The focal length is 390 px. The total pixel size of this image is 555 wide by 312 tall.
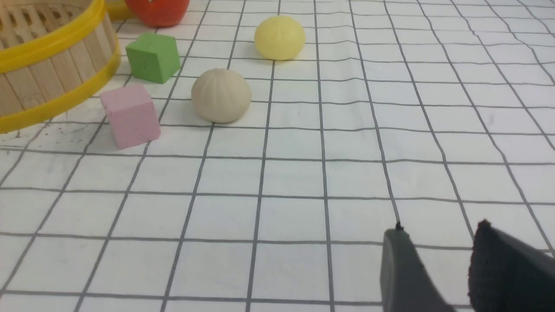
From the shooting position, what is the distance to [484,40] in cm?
46.7

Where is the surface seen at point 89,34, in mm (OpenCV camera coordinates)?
(-179, -118, 360)

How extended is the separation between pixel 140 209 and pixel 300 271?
0.122 m

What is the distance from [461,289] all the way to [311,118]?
0.186m

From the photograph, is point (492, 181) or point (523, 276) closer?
point (523, 276)

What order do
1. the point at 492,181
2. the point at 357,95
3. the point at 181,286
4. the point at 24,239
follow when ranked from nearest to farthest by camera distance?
the point at 181,286 < the point at 24,239 < the point at 492,181 < the point at 357,95

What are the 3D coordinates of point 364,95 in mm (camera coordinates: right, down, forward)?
(77, -66, 384)

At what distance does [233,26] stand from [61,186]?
0.291m

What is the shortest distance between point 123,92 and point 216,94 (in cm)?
7.4

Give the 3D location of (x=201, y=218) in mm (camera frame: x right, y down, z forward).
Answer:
(-59, 38, 273)

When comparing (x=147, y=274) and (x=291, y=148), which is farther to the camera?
(x=291, y=148)

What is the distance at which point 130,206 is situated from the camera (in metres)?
0.280

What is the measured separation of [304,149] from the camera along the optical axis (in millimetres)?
326

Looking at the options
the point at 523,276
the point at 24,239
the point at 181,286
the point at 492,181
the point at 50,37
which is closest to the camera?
the point at 523,276

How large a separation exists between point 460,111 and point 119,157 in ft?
0.989

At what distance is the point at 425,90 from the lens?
391 mm

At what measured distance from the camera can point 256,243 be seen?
258 millimetres

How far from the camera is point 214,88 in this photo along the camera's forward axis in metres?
0.328

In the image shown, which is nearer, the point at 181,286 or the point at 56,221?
the point at 181,286

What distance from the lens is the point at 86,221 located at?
271 mm

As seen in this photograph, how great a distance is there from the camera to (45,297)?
0.754 feet

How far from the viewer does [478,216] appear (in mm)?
275

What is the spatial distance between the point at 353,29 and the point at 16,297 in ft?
1.411
